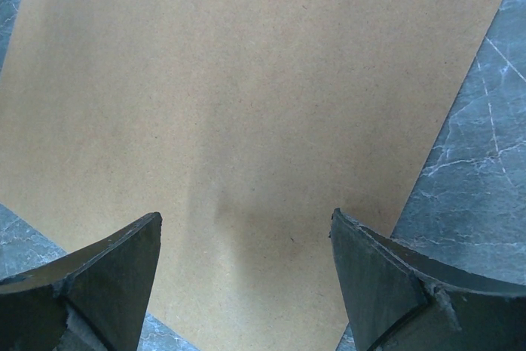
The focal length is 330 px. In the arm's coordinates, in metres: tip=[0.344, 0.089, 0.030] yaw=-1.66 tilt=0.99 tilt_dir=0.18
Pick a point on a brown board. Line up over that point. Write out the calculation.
Brown board: at (237, 115)
Spot straight below the gripper: (261, 216)
Offset right in the picture ≈ -0.013 m
Offset up in the picture ≈ 0.054 m
Picture right, in the arm's axes = (cos(yaw), sin(yaw)) = (cos(-1.66), sin(-1.66)) = (-0.089, -0.996)
Picture up, in the arm's axes = (-sin(yaw), cos(yaw)) = (0.996, -0.089)
Move = offset right × picture right + offset up × picture up = -0.013 × (-0.089, -0.996) + 0.054 × (0.996, -0.089) = (0.055, 0.008) m
Goal = tip + move = (0.344, 0.089) + (0.055, 0.008) = (0.399, 0.097) m
Distance to move = √(0.055² + 0.008²) = 0.056 m
Lined up before the move (within 0.02 m)? 0.056 ≥ 0.02, so no
